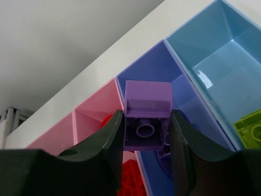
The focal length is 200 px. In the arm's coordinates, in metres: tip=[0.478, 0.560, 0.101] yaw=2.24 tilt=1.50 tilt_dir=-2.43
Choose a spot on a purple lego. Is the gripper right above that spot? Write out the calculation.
Purple lego: pixel (146, 117)
Spot straight below the gripper: (147, 115)
Offset right in the picture ≈ 0.008 m
Offset up in the picture ≈ -0.009 m
Picture right, in the arm's axes = (cos(yaw), sin(yaw)) = (cos(2.24), sin(2.24)) = (-0.620, 0.784)
Picture up, in the arm's axes = (-sin(yaw), cos(yaw)) = (-0.784, -0.620)
Move = offset right × picture right + offset up × picture up = 0.008 × (-0.620, 0.784) + (-0.009) × (-0.784, -0.620) = (0.002, 0.012) m
Target = tip + move = (0.478, 0.560) + (0.002, 0.012) = (0.480, 0.572) m
Distance to move = √(0.002² + 0.012²) = 0.012 m
Lined up (within 0.02 m)? 0.012 < 0.02, so yes
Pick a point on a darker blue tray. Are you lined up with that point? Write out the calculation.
Darker blue tray: pixel (155, 63)
Spot straight below the gripper: (147, 115)
Offset right in the picture ≈ -0.018 m, ignoring height (the point only appears right of the landing spot because of the viewpoint)
Offset up in the picture ≈ 0.097 m
Picture right, in the arm's axes = (cos(yaw), sin(yaw)) = (cos(2.24), sin(2.24)) = (-0.620, 0.784)
Picture up, in the arm's axes = (-sin(yaw), cos(yaw)) = (-0.784, -0.620)
Move = offset right × picture right + offset up × picture up = -0.018 × (-0.620, 0.784) + 0.097 × (-0.784, -0.620) = (-0.065, -0.074) m
Target = tip + move = (0.478, 0.560) + (-0.065, -0.074) = (0.413, 0.486) m
Distance to move = √((-0.065)² + (-0.074)²) = 0.098 m
Lined up (within 0.02 m)? 0.098 ≥ 0.02, so no
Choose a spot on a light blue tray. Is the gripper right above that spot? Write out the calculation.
Light blue tray: pixel (238, 53)
Spot straight below the gripper: (147, 115)
Offset right in the picture ≈ 0.075 m
Offset up in the picture ≈ 0.106 m
Picture right, in the arm's axes = (cos(yaw), sin(yaw)) = (cos(2.24), sin(2.24)) = (-0.620, 0.784)
Picture up, in the arm's axes = (-sin(yaw), cos(yaw)) = (-0.784, -0.620)
Move = offset right × picture right + offset up × picture up = 0.075 × (-0.620, 0.784) + 0.106 × (-0.784, -0.620) = (-0.130, -0.007) m
Target = tip + move = (0.478, 0.560) + (-0.130, -0.007) = (0.348, 0.553) m
Distance to move = √((-0.130)² + (-0.007)²) = 0.130 m
Lined up (within 0.02 m)? 0.130 ≥ 0.02, so no
